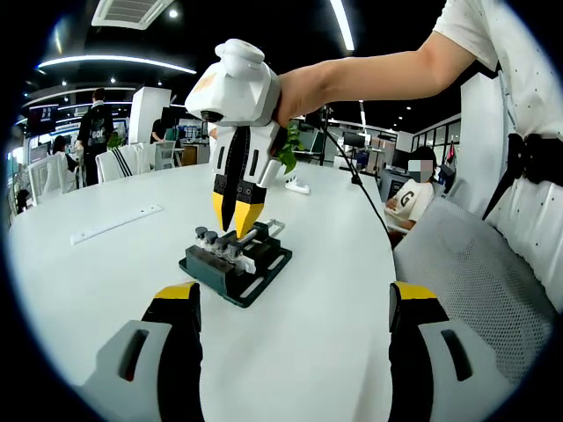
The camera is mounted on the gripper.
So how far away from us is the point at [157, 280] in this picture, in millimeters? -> ~204 mm
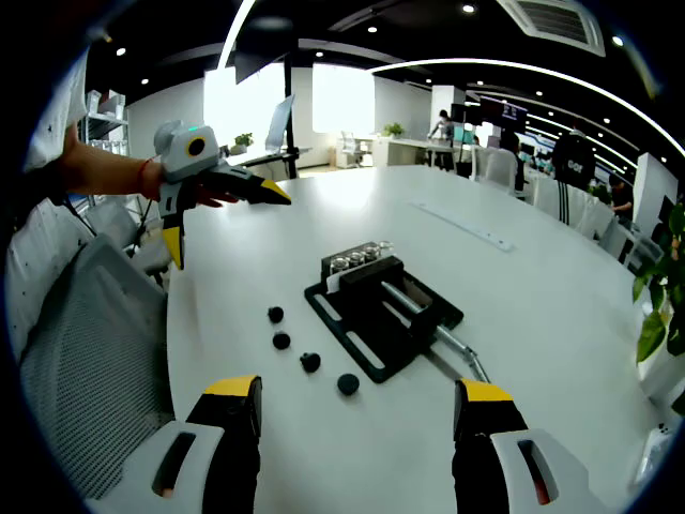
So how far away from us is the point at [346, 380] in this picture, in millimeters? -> ~178 mm
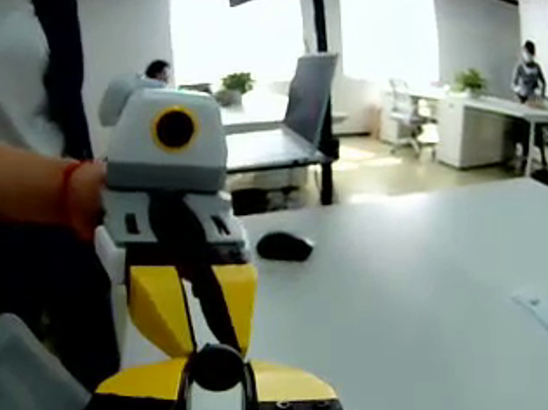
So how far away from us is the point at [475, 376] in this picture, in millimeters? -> ~362 mm
